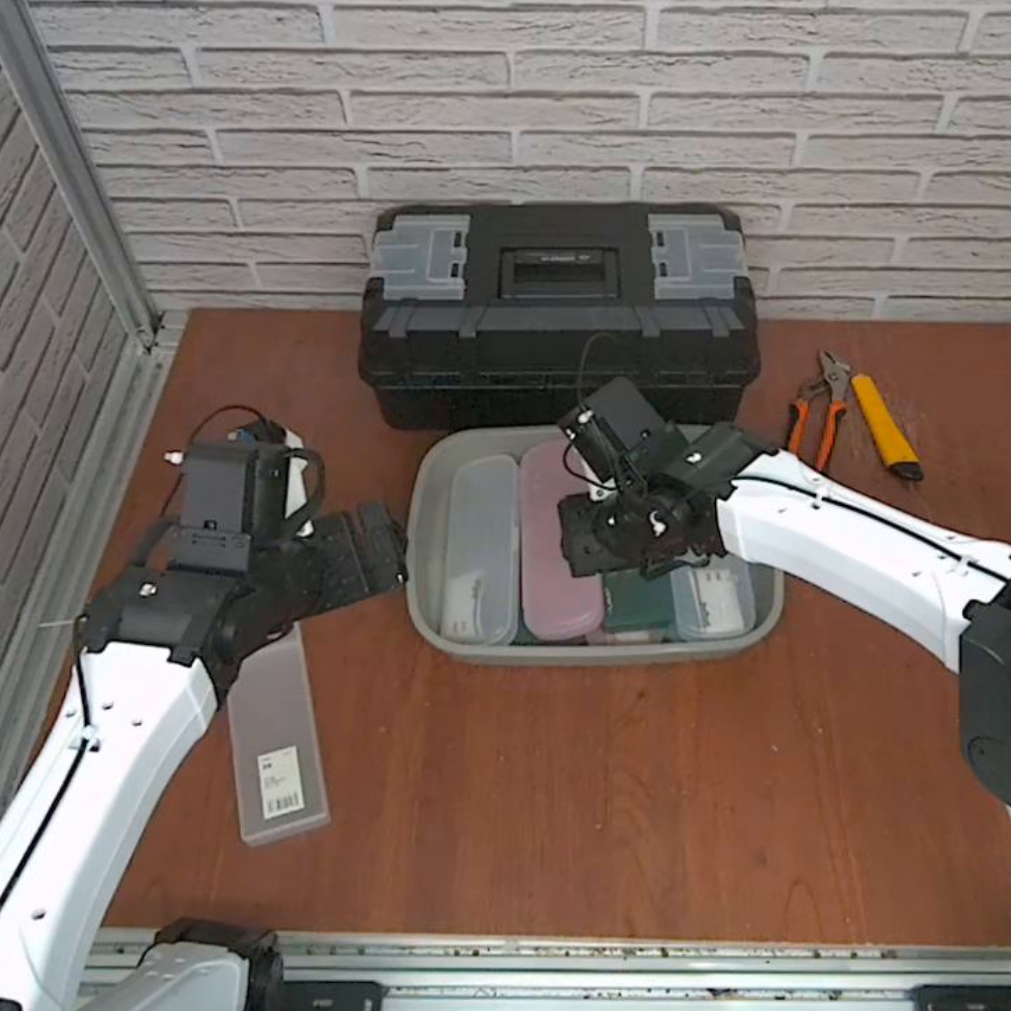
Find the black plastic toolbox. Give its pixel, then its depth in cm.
(579, 310), 99.8 cm
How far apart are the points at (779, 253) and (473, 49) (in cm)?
43.6
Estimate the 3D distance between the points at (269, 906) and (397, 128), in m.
0.752
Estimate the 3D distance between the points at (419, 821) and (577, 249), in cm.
57.5
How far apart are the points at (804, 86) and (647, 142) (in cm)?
17.1
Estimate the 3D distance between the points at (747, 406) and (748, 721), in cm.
36.1
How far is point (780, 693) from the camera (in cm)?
94.2
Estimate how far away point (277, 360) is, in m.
1.225
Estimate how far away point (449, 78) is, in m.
1.025
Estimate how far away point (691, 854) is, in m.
0.845
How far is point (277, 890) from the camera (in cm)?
82.8
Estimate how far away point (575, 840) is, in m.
0.847
